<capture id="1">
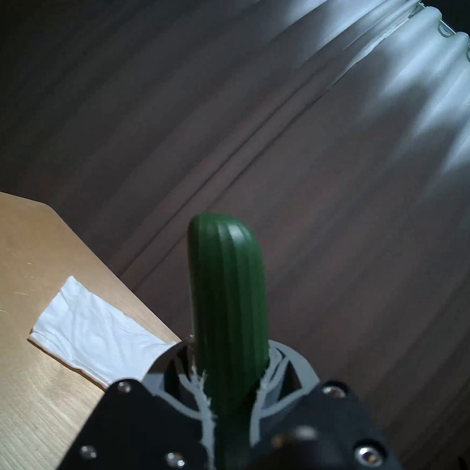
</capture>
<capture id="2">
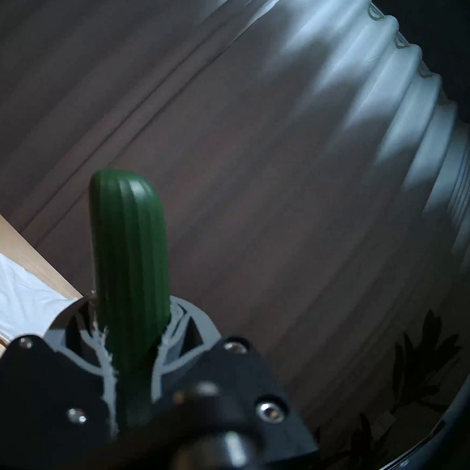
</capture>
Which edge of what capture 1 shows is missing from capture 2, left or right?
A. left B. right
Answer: A.
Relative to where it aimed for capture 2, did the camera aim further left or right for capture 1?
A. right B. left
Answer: B.
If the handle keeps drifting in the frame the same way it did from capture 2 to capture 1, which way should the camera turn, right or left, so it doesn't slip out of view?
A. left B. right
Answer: B.
